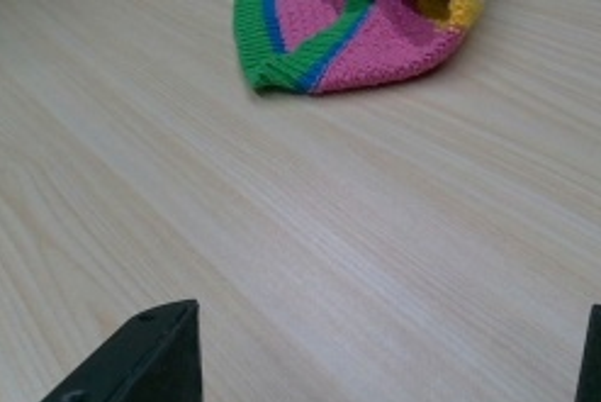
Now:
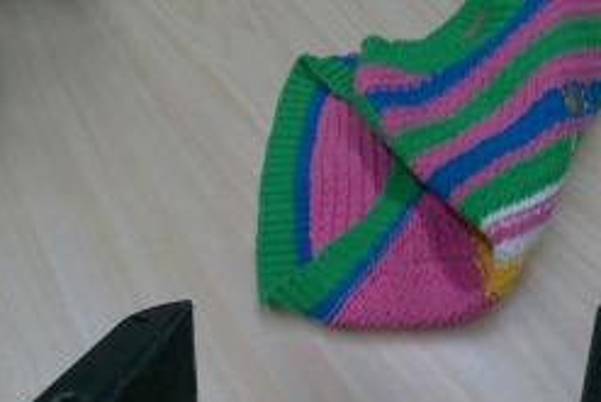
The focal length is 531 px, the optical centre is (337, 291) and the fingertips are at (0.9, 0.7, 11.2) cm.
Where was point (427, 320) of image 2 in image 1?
[404, 65]
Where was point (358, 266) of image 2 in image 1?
[334, 47]
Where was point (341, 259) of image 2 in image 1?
[317, 47]
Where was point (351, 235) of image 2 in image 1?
[322, 35]
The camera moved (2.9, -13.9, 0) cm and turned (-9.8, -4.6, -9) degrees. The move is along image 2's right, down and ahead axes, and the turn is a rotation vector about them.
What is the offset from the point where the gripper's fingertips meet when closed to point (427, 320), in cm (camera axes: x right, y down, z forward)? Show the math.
Match in image 1: (404, 65)
Lens distortion: small
Without the rotation = (404, 65) rotated by (9.8, 4.6, 9) degrees = (503, -38)
Parallax in y = -38 - 320 = -358 px
Pixels from centre = -38 - 291 = -329 px
Depth = (focal length * move down - pixels from centre * move ahead) / parallax = (531 * (-13.9) - (-329) * 0) / (-358) = (-7380.9 - 0) / (-358) = -7380.9 / (-358) = 20.6 cm
Right of the camera = (x - centre x) * depth / focal length = (427 - 337) * 20.6 / 531 = 3.5 cm
Down from the camera = (y - centre y) * depth / focal length = (320 - 291) * 20.6 / 531 = 1.1 cm
From the fingertips = (right, down, depth) - fingertips = (3.5, 1.1, 20.6) - (0.9, 0.7, 11.2) = (2.6, 0.4, 9.4) cm
Between the fingers? no
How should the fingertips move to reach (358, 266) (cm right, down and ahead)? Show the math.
Match in image 1: (334, 47)
Lens distortion: small
Without the rotation = (334, 47) rotated by (9.8, 4.6, 9) degrees = (429, -69)
Parallax in y = -69 - 266 = -335 px
Pixels from centre = -69 - 291 = -360 px
Depth = (focal length * move down - pixels from centre * move ahead) / parallax = (531 * (-13.9) - (-360) * 0) / (-335) = (-7380.9 - 0) / (-335) = -7380.9 / (-335) = 22.0 cm
Right of the camera = (x - centre x) * depth / focal length = (358 - 337) * 22.0 / 531 = 0.9 cm
Down from the camera = (y - centre y) * depth / focal length = (266 - 291) * 22.0 / 531 = -1.0 cm
From the fingertips = (right, down, depth) - fingertips = (0.9, -1.0, 22.0) - (0.9, 0.7, 11.2) = (0.0, -1.7, 10.8) cm
Between the fingers? no
